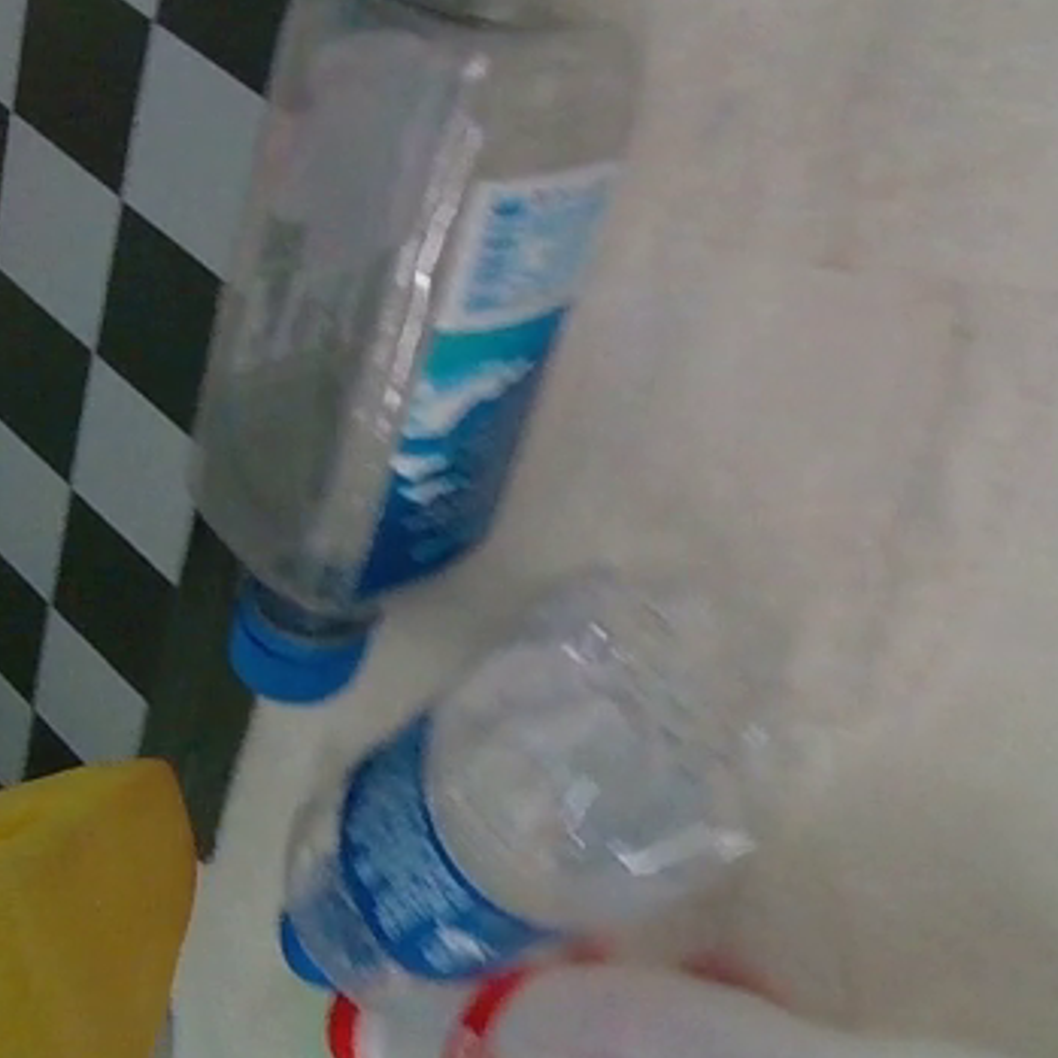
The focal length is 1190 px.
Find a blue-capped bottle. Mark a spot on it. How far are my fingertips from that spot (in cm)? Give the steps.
Where the fingertips would meet: pixel (692, 820), depth ~ 9.3 cm
Blue-capped bottle: pixel (450, 122), depth ~ 18.3 cm
Ahead = object depth - fingertip depth = 18.3 - 9.3 = 9.0 cm
Right of the fingertips ~ -3.6 cm
Down from the fingertips ~ -7.3 cm
Total distance = sqrt(ahead**2 + right**2 + down**2) = sqrt(9.0**2 + (-3.6)**2 + (-7.3)**2) = 12.1 cm
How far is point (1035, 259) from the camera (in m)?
0.19
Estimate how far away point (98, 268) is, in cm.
25.9
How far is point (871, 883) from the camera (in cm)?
23.9
